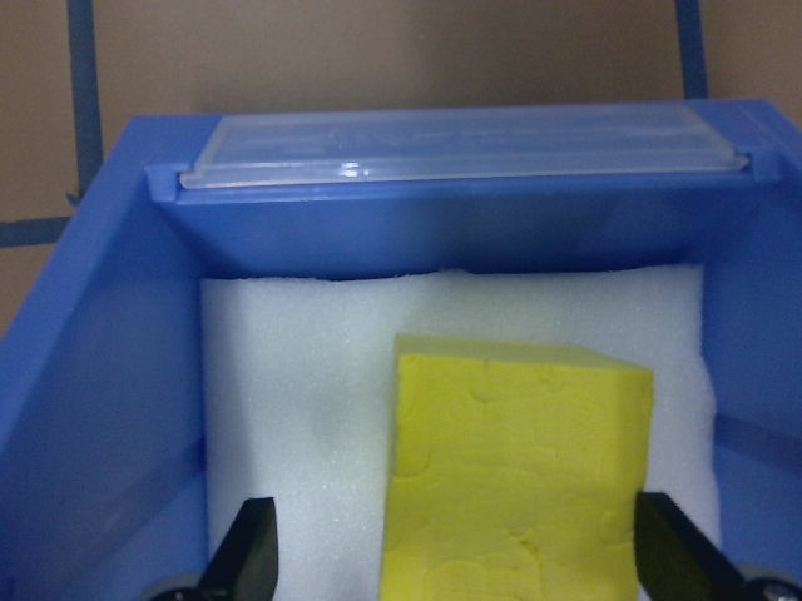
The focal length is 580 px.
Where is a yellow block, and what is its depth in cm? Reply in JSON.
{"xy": [519, 476], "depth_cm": 14.3}
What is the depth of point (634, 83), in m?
0.229
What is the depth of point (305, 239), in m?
0.179
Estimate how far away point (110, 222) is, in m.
0.144
